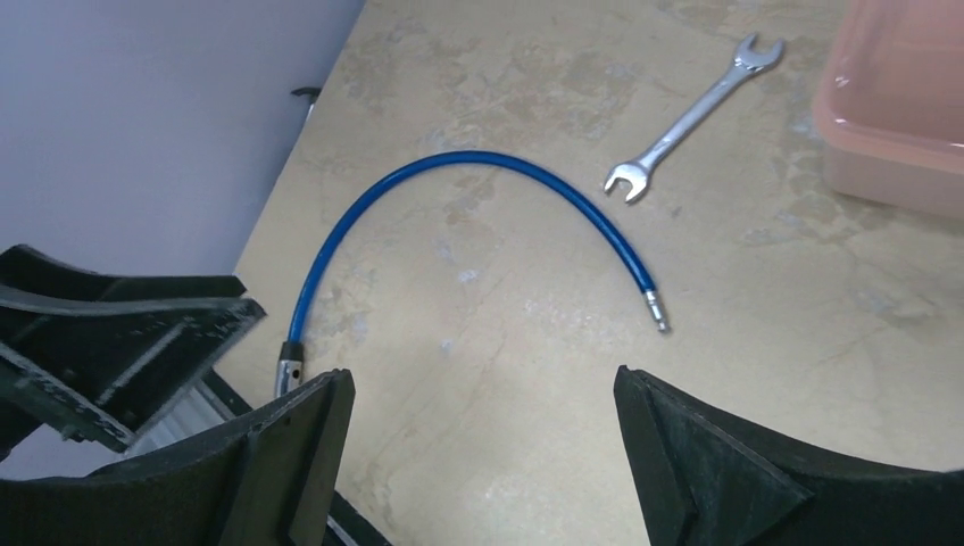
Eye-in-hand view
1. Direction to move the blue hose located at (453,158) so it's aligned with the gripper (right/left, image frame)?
right
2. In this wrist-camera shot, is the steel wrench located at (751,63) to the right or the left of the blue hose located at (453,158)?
right
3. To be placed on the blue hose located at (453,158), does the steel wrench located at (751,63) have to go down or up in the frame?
down
